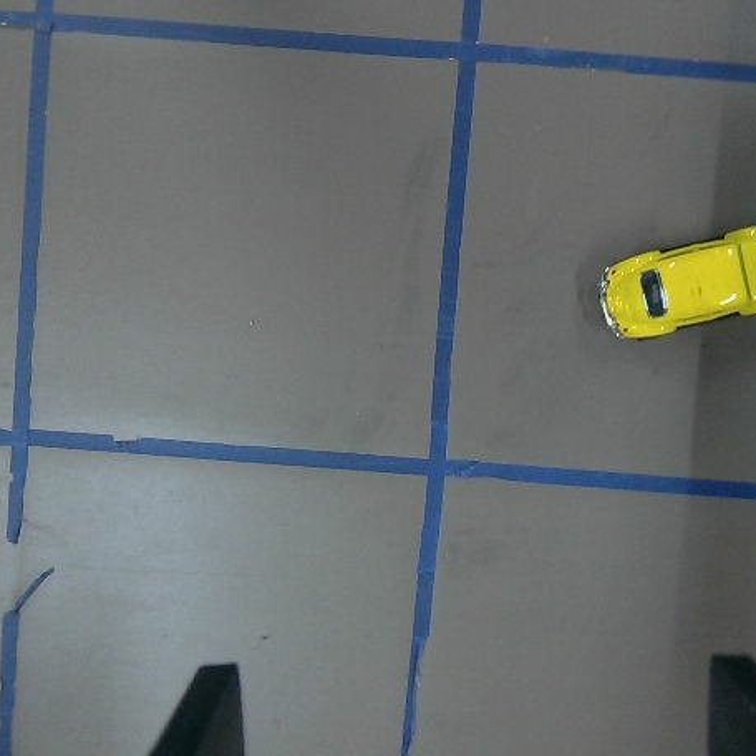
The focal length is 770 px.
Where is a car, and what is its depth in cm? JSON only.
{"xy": [743, 272], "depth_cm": 42.1}
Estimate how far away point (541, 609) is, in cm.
46.3
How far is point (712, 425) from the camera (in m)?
0.456
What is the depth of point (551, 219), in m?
0.447
